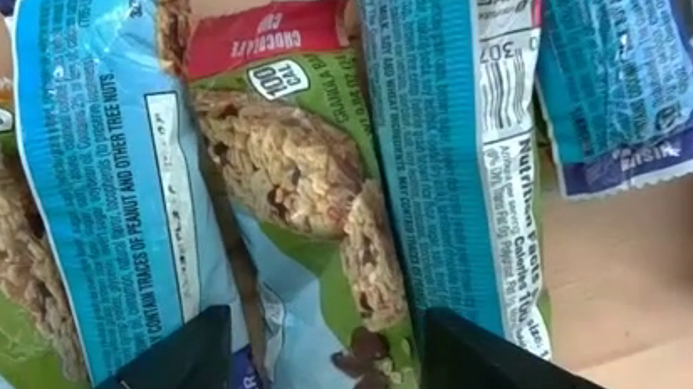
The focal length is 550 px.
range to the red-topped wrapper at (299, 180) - 10 cm
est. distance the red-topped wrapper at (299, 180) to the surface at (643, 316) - 10 cm
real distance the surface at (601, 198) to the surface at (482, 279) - 5 cm
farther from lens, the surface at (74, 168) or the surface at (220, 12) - The surface at (220, 12)
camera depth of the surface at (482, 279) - 11 cm
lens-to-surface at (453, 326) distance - 10 cm
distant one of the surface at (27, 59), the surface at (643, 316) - The surface at (643, 316)
